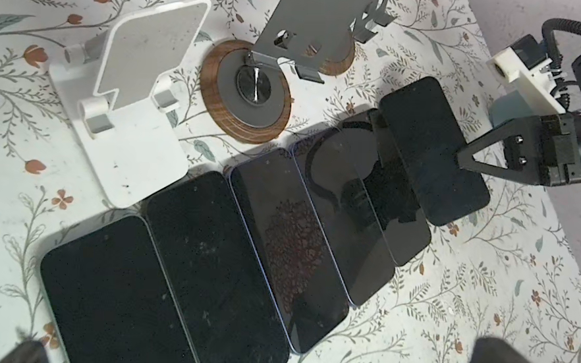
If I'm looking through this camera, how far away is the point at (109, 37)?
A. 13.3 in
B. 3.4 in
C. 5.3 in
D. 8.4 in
D
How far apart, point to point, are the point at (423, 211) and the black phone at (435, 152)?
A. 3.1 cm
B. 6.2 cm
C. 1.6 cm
B
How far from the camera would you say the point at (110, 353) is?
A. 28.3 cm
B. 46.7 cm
A
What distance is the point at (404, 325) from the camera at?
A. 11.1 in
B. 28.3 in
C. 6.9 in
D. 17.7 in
D
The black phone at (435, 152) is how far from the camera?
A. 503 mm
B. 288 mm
A
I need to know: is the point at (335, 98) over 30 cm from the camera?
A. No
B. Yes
B
